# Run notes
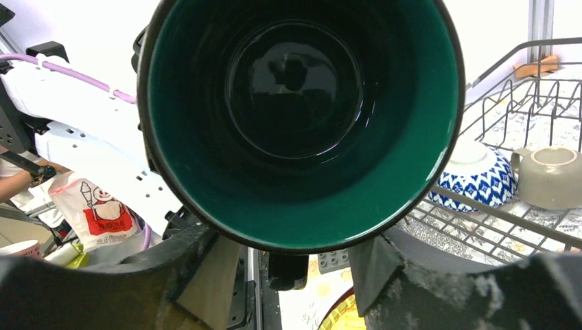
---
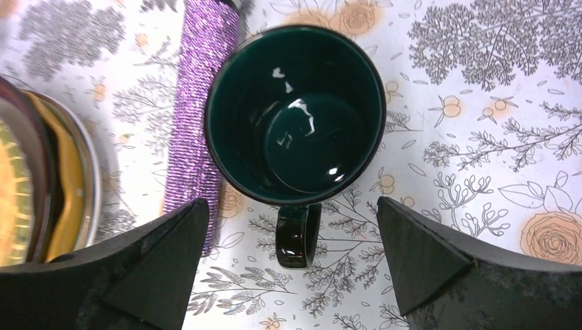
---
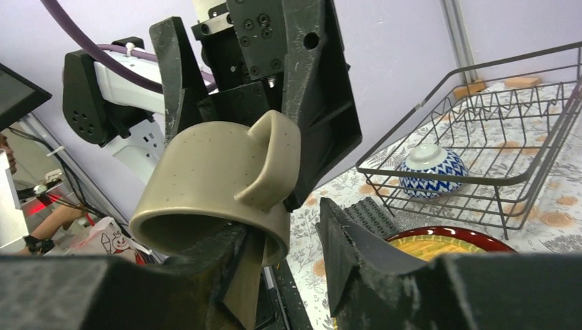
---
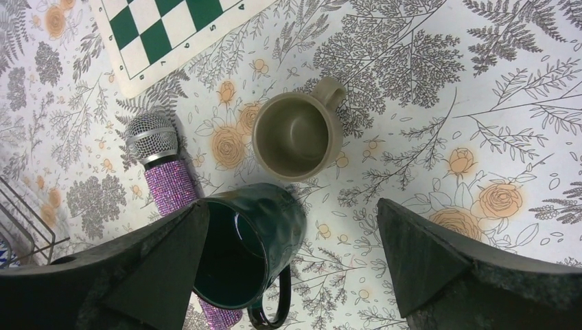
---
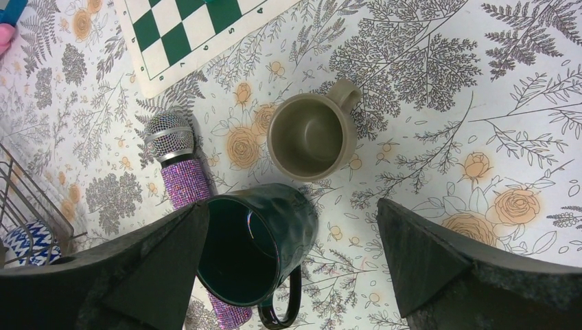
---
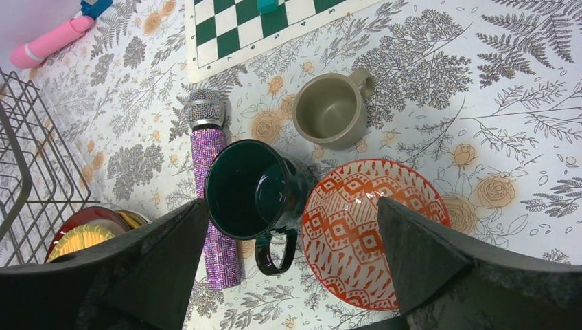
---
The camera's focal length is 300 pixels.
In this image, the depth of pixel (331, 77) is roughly 10.8 inches.
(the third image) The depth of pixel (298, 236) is 24.2 inches.
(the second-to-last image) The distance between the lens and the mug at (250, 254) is 11.7 inches.
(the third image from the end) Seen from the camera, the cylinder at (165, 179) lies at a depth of 11.7 inches.
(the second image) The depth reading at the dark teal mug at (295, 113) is 8.6 inches.
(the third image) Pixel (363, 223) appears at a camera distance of 21.2 inches.
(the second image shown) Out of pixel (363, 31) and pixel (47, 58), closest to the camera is pixel (363, 31).
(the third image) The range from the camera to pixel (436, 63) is 32.7 inches.
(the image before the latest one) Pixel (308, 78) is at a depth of 10.8 inches.
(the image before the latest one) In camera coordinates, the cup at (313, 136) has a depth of 10.6 inches.
